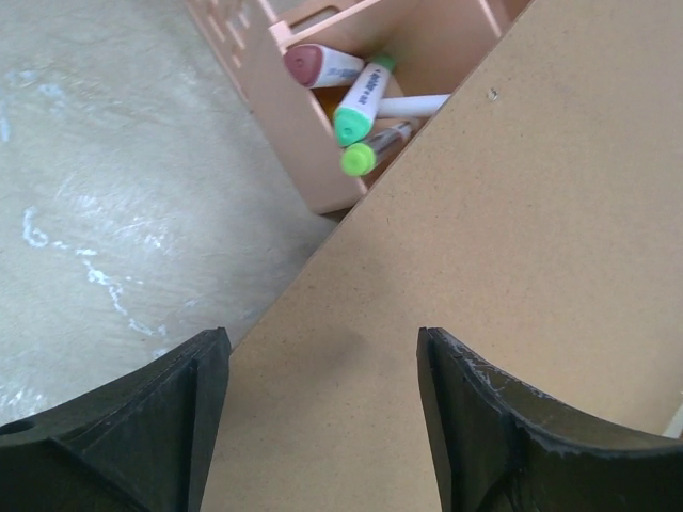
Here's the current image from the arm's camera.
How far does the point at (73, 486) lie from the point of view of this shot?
Close to 0.063 m.

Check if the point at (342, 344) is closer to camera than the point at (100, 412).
no

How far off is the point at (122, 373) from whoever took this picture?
0.224 m, roughly.

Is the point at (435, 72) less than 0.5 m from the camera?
yes

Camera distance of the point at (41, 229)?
The camera is 0.214 m from the point at (41, 229).

